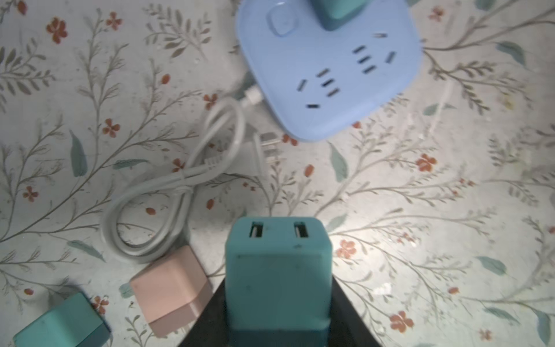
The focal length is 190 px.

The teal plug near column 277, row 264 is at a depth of 6.9 centimetres.
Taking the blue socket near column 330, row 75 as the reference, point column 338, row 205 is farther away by 3.6 centimetres.
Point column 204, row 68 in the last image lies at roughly 15.0 centimetres from the camera.
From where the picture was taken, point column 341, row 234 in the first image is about 15.7 centimetres away.
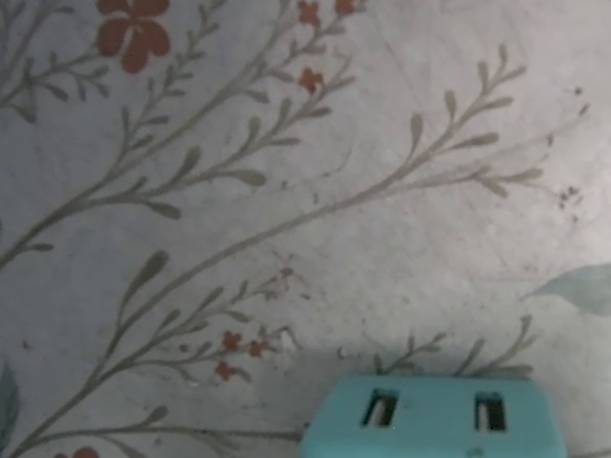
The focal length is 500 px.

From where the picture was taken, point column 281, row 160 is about 9.3 centimetres away.
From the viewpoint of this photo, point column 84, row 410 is 11.7 centimetres away.
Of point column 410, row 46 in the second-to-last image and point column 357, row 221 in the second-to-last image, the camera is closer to point column 410, row 46 in the second-to-last image.
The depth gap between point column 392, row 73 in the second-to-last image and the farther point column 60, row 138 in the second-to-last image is 3.9 centimetres.
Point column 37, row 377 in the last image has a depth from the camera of 11.9 centimetres.
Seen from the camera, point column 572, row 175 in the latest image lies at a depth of 7.6 centimetres.
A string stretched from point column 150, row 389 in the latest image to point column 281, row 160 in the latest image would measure 5.3 centimetres.
